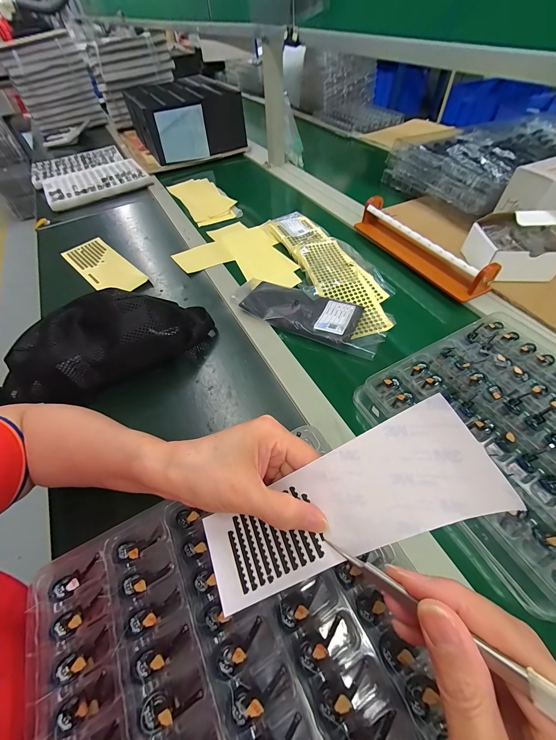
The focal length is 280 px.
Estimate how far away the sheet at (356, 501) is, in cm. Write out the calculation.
Edges: (209, 552), (486, 452)
Real span ≈ 18.3 cm
Apparent span = √((486 − 209)² + (552 − 452)²) = 294 px
Distance = focal length × real span ÷ apparent span = 280 × 18.3 ÷ 294 = 17.4 cm
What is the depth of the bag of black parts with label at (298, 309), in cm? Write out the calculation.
Edges: (235, 295), (355, 329)
Real span ≈ 20.6 cm
Apparent span = √((355 − 235)² + (329 − 295)²) = 125 px
Distance = focal length × real span ÷ apparent span = 280 × 20.6 ÷ 125 = 46.1 cm
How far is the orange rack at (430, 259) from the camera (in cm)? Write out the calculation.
Edges: (362, 217), (490, 290)
Real span ≈ 27.8 cm
Apparent span = √((490 − 362)² + (290 − 217)²) = 147 px
Distance = focal length × real span ÷ apparent span = 280 × 27.8 ÷ 147 = 53.0 cm
